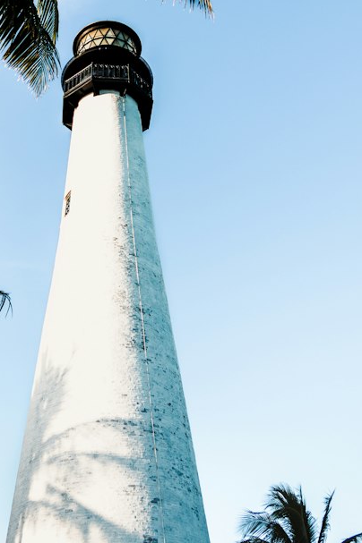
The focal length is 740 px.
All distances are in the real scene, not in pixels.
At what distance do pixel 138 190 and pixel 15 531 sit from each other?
266 inches

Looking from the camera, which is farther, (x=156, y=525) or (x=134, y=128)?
(x=134, y=128)

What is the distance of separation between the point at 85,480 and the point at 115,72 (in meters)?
9.94

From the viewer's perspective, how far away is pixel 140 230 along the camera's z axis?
14.8 metres

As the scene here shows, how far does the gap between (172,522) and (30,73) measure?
274 inches

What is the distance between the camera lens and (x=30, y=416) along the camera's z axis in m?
13.3

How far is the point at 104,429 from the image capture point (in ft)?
39.7

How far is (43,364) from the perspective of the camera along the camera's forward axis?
13.6 meters

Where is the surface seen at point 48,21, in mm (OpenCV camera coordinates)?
(-2066, -3914, 10953)

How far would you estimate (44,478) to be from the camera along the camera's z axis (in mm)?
12191

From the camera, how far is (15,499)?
12652 mm

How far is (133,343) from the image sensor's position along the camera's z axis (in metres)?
13.0

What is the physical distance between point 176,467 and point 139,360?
5.82 feet

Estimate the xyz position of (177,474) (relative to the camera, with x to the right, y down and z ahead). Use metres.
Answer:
(-0.08, 3.00, 12.14)

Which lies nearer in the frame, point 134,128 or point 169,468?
point 169,468

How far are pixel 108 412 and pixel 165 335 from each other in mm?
1954

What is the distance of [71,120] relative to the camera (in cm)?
1864

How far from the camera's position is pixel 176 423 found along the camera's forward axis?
12736 millimetres

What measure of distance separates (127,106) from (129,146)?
1.59 m

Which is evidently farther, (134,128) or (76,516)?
(134,128)

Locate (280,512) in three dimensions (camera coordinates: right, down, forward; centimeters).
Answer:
(332, 803, 2789)
